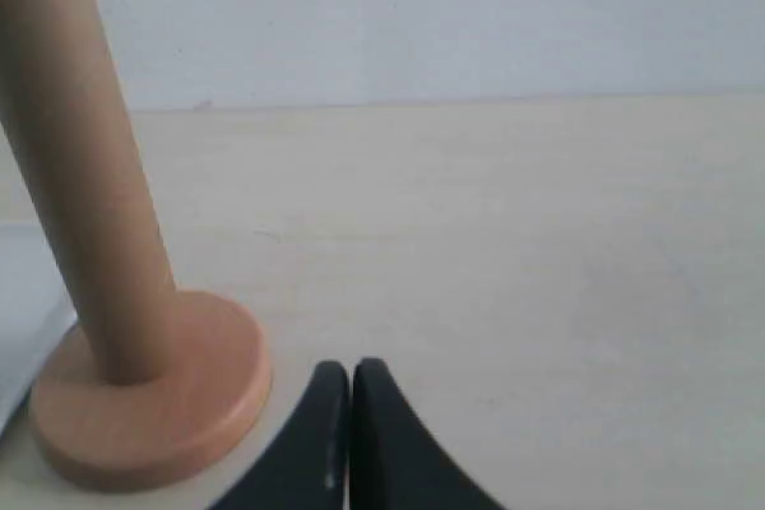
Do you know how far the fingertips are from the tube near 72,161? 19.2cm
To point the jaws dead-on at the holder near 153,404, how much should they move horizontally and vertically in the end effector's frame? 10.0cm left, 11.9cm down
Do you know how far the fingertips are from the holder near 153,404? 23.1cm
